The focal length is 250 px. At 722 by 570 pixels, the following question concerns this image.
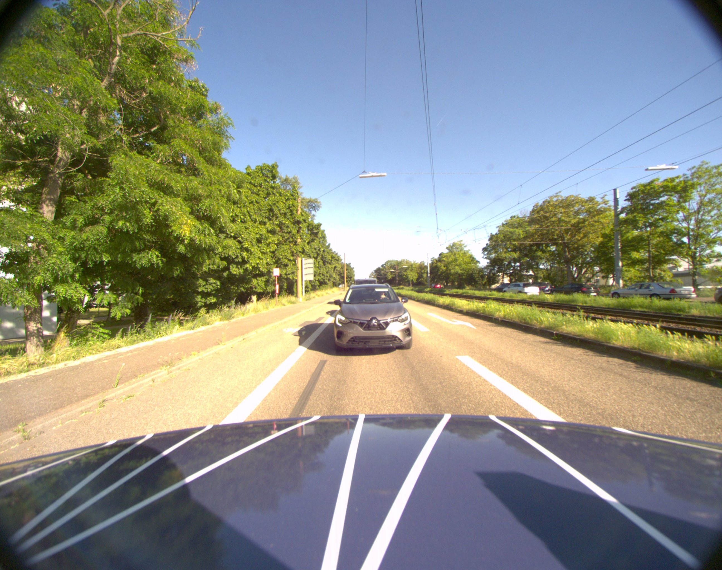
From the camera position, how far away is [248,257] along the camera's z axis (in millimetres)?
11885

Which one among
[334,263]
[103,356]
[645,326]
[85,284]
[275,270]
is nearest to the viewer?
[103,356]

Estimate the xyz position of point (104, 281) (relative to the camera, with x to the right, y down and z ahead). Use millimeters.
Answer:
(-8028, -204, 7874)

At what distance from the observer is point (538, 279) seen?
45.7m

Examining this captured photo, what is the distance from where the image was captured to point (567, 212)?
31.2 metres

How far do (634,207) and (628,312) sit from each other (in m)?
19.3

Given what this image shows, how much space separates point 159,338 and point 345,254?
70.9 meters

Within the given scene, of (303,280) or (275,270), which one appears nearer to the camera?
(275,270)

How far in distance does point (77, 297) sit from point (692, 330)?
1739cm

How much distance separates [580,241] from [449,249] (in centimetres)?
3543

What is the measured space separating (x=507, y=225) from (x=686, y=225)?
70.9ft

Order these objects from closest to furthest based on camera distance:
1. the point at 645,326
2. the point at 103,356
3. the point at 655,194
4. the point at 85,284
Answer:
the point at 103,356 → the point at 85,284 → the point at 645,326 → the point at 655,194

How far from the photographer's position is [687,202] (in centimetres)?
2264

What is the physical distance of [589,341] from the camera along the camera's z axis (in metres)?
5.83

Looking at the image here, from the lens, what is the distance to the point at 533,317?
26.5 ft

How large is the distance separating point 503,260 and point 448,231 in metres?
29.4

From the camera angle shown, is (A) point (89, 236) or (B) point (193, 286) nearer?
(A) point (89, 236)

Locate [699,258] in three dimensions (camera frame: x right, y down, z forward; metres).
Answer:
(32.28, -2.82, 24.32)

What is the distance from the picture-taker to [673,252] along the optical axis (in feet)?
86.7

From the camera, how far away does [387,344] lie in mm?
5145

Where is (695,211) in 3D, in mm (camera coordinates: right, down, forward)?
(30976, -7054, 23600)

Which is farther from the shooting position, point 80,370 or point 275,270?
point 275,270

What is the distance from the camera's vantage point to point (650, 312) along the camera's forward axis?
1146cm
